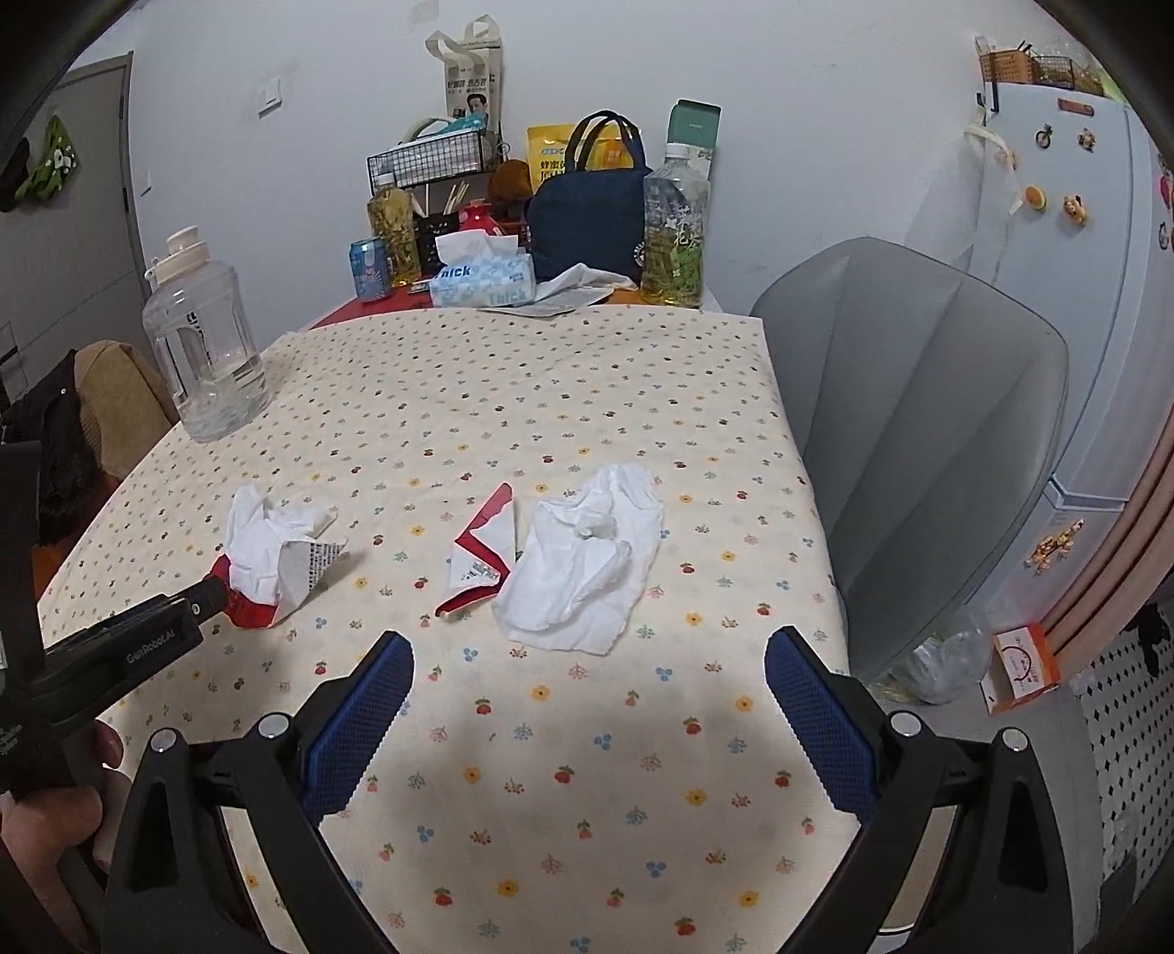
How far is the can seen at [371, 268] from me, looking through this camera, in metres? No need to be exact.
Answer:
0.62 metres
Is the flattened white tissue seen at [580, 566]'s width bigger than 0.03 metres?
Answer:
yes
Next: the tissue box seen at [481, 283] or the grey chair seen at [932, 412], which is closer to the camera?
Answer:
the grey chair
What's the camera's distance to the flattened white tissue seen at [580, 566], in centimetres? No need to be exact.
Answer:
21 centimetres
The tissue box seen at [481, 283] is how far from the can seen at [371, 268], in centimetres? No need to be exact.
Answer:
26 centimetres
